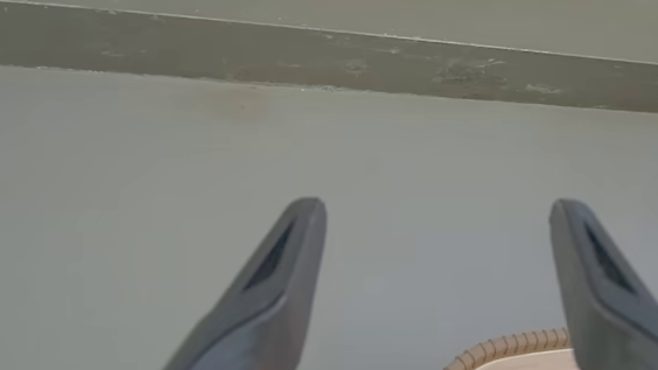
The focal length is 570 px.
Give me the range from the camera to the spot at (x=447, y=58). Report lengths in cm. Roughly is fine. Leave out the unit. 58
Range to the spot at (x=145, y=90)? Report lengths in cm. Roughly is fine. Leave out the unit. 60
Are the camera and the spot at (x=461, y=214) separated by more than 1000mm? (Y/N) N.
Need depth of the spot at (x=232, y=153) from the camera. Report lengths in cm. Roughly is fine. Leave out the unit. 56
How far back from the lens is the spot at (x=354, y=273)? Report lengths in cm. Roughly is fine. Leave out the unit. 48
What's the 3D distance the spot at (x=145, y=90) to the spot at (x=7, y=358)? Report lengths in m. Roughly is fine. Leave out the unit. 0.28
